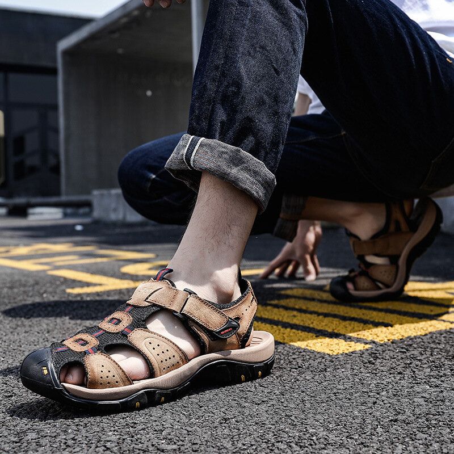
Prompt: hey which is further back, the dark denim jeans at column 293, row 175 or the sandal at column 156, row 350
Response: the dark denim jeans

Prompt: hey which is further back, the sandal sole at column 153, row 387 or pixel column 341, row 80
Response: pixel column 341, row 80

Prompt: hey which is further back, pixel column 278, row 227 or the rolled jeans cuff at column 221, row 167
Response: pixel column 278, row 227

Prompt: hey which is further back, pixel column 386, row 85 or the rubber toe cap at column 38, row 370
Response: pixel column 386, row 85

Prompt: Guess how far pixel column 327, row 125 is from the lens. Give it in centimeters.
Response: 148.6 centimeters

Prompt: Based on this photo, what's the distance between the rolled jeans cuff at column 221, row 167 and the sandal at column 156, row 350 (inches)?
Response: 8.0 inches

